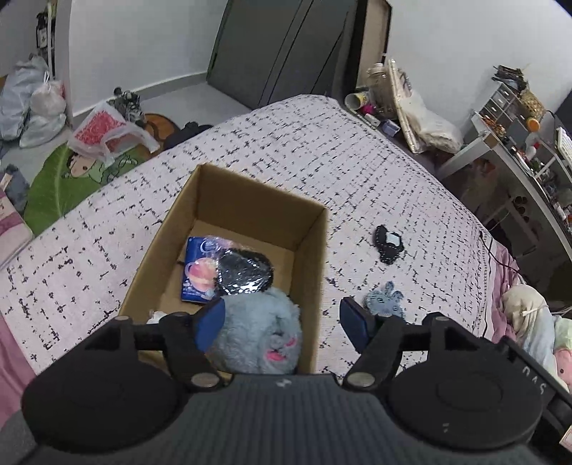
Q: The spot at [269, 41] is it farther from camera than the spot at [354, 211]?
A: Yes
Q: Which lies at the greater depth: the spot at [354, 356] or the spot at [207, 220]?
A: Probably the spot at [207, 220].
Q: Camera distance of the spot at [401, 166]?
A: Its depth is about 62.0 centimetres.
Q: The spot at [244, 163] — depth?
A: 43.0 centimetres or so.
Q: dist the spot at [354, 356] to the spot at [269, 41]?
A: ~144.8 centimetres
